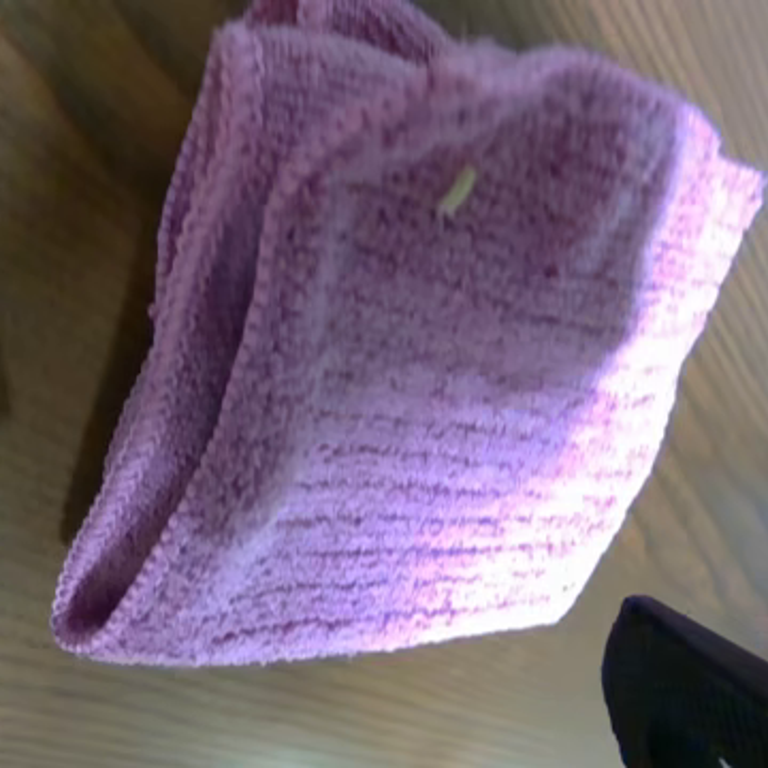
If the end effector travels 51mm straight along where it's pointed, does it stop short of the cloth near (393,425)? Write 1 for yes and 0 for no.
0
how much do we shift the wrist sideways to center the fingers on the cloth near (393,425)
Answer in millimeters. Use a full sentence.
The off-center distance of the cloth near (393,425) from the gripper centerline is 20mm to the right.
